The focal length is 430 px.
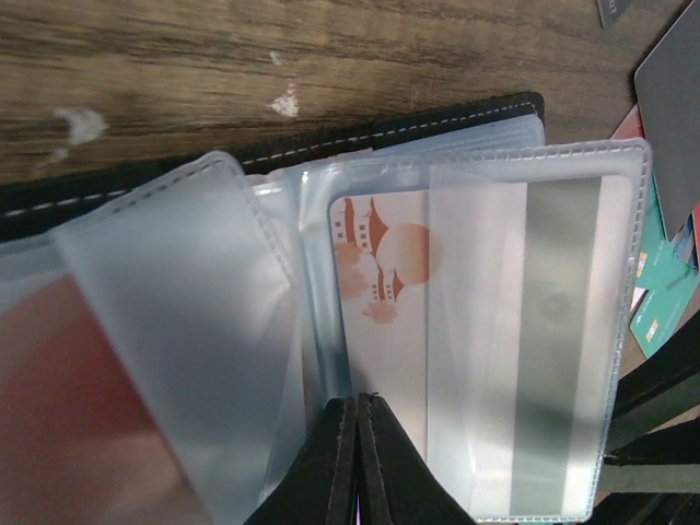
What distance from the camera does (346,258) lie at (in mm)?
84

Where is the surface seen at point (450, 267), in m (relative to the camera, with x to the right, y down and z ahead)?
(0.020, 0.000, 0.089)

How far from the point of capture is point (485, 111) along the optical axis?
104 millimetres

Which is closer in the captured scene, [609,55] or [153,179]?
[153,179]

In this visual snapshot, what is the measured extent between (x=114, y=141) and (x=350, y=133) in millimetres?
43

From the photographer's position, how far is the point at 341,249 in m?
0.084

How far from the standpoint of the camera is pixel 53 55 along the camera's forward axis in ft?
0.192

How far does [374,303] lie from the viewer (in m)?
0.088

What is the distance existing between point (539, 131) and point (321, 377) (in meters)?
0.079

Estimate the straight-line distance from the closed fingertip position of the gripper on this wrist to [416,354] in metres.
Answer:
0.020

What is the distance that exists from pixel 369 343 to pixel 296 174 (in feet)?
0.126

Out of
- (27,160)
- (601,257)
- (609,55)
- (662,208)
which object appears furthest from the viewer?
(662,208)

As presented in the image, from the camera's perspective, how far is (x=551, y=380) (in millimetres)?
96

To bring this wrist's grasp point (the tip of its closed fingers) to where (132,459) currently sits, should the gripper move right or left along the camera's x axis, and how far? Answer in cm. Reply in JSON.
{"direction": "left", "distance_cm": 3.6}

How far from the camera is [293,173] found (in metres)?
0.077

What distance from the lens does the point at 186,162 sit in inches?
2.80

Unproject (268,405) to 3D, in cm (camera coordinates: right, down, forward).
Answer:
(-1.6, 2.5, 7.8)

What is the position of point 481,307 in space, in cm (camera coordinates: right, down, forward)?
(2.8, 0.9, 9.3)

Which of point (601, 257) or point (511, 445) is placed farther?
point (511, 445)

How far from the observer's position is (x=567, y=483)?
106 millimetres

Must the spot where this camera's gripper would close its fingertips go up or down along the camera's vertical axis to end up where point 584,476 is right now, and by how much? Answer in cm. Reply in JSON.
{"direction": "down", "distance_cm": 1.7}

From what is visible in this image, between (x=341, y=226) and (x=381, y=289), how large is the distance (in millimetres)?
16

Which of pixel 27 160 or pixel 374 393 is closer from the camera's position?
pixel 27 160

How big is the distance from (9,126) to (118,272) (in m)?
0.025

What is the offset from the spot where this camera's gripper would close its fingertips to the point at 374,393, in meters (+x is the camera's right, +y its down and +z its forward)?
(0.004, -0.006, 0.001)

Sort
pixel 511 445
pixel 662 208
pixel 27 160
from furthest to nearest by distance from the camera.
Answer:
pixel 662 208 → pixel 511 445 → pixel 27 160

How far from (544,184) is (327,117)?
0.044 metres
